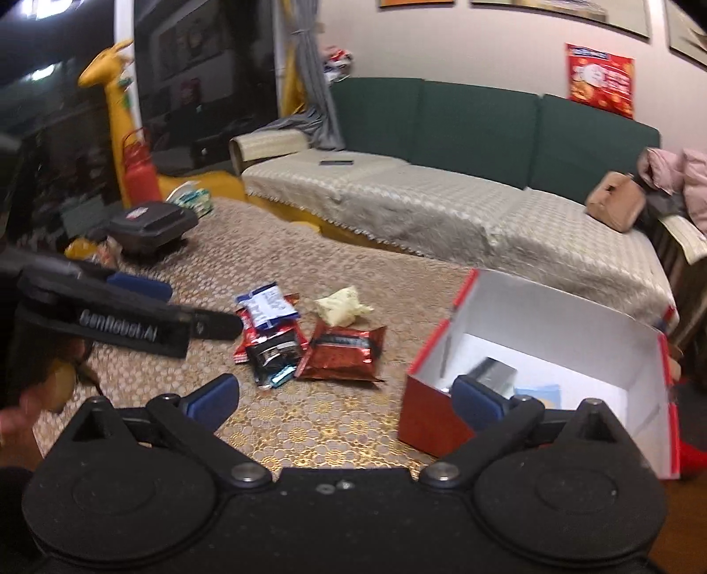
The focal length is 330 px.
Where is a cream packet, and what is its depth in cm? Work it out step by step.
Position in the image: (342, 304)
Endpoints: (321, 318), (360, 300)
Apparent size = √((360 − 321)² + (318 − 300)²) = 43 px
Real size ≈ 5.9 cm
Depth = focal length × real size / apparent size = 330 × 5.9 / 43 = 45.3 cm
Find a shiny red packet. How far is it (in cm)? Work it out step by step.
Position in the image: (344, 349)
Endpoints: (306, 348), (381, 356)
Apparent size = √((381 − 306)² + (356 − 348)²) = 75 px
Real size ≈ 9.0 cm
Depth = focal length × real size / apparent size = 330 × 9.0 / 75 = 39.6 cm
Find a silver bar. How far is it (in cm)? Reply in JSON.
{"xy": [493, 371], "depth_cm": 35.2}
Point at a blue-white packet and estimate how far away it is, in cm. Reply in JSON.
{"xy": [267, 304], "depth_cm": 43.8}
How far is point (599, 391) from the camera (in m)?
0.330
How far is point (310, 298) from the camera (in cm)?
52.7
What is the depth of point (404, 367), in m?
0.403
